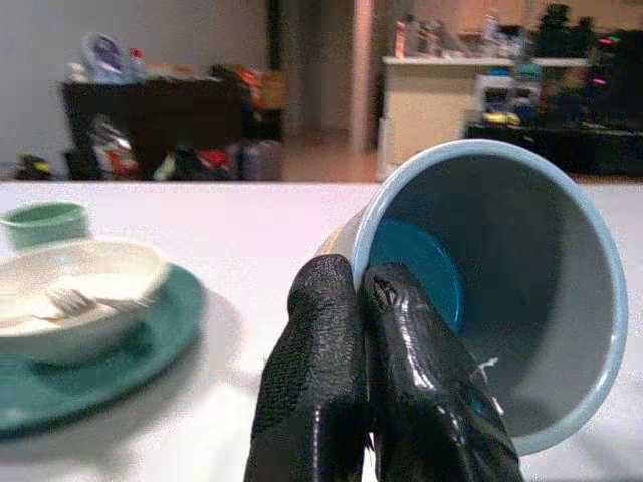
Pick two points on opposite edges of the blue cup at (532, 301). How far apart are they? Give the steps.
Physical size ≈ 7.6 cm
Endpoints: (402, 166), (611, 384)
Size in pixels = √((611 - 402)² + (384 - 166)²) = 302 px
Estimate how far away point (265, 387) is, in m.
0.064
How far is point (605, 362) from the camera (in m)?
0.104
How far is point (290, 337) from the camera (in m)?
0.067
